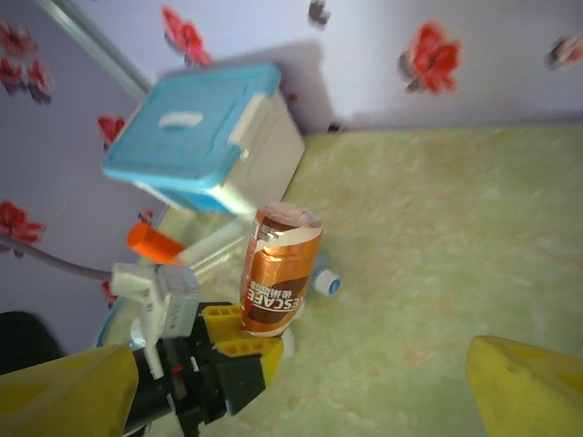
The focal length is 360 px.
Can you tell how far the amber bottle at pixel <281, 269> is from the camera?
27.4 cm.
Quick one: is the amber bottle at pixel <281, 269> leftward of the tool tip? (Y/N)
Y.
